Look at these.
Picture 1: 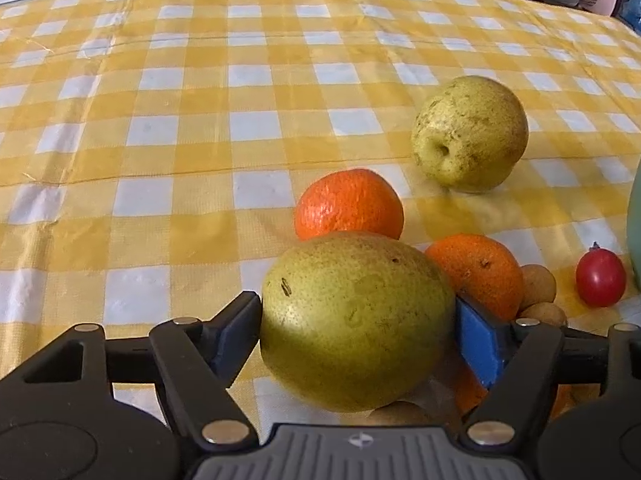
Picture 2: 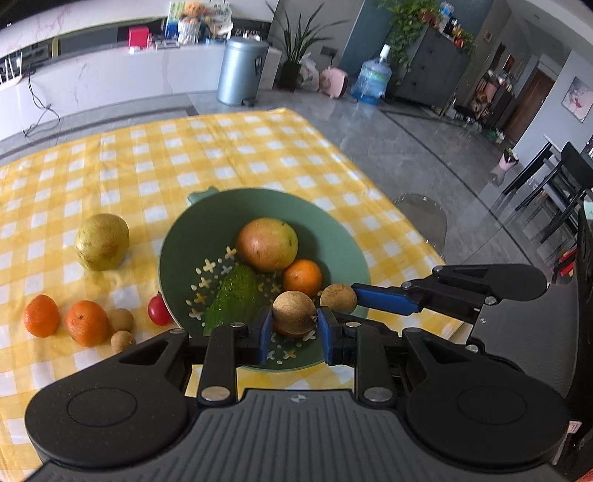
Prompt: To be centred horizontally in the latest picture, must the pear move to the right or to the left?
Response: right

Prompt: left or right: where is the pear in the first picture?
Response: right

